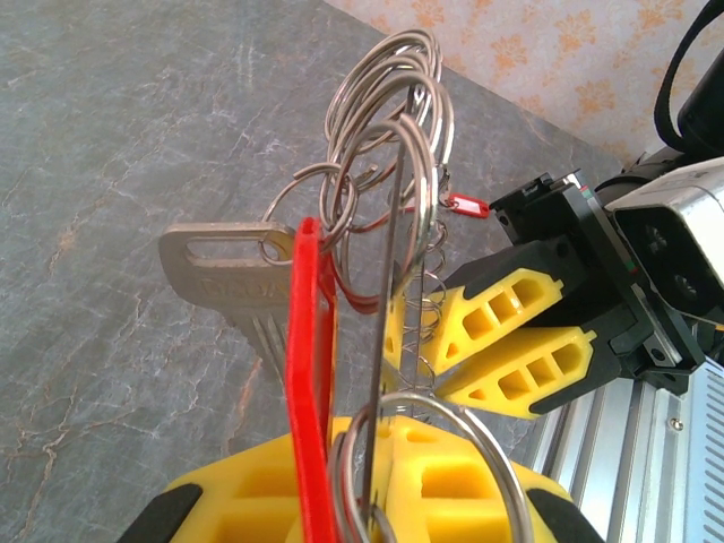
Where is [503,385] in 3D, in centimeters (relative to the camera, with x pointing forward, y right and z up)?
(18.5, 6.1, -4.7)

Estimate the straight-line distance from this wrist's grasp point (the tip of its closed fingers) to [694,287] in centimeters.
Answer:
11.3

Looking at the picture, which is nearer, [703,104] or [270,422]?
[703,104]

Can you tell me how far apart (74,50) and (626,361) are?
1.878ft

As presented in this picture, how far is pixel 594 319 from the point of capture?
0.582 feet

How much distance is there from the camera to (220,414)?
27.6cm

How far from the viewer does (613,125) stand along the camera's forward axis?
2.111 ft

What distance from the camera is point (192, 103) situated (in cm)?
46.2

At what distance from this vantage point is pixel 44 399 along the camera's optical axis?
0.257m

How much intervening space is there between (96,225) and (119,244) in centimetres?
2.6

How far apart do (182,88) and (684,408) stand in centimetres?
56.3

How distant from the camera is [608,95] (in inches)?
24.70

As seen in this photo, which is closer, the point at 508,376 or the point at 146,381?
the point at 508,376

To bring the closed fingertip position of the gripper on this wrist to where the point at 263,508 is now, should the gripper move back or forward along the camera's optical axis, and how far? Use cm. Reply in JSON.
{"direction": "back", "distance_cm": 3.4}

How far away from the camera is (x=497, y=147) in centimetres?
55.4

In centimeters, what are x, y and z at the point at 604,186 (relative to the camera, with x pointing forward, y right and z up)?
(21.9, 12.3, 4.3)

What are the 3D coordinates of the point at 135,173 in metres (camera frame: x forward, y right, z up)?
(0.382, -0.191, 0.086)

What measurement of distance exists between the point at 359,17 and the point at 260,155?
459 mm

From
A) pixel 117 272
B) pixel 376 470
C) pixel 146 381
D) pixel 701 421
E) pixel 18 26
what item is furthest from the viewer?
pixel 18 26

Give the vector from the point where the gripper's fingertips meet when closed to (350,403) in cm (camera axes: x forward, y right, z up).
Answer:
(20.8, -0.6, -5.4)

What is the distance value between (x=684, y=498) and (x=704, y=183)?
304mm

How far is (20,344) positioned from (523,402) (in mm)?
291

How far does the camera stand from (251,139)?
0.448 metres

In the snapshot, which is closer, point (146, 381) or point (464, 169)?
point (146, 381)

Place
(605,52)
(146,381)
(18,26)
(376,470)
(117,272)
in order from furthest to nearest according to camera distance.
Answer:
(605,52), (18,26), (117,272), (146,381), (376,470)

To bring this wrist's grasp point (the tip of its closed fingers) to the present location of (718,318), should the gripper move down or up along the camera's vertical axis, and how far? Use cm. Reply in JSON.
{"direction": "up", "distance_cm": 2.1}

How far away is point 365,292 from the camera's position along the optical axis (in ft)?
1.199
